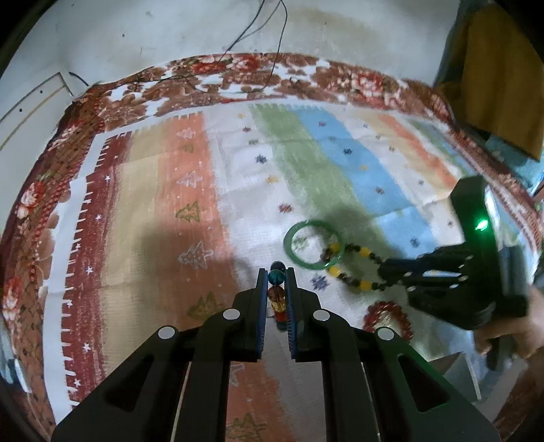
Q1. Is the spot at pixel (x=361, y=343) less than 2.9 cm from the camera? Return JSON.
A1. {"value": false}

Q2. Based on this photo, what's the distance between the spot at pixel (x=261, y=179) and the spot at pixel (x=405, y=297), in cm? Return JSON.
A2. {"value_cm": 27.9}

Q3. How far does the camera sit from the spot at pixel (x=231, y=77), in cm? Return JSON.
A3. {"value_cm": 58.4}

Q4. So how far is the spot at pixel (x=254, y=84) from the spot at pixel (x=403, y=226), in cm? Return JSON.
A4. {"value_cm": 61.3}

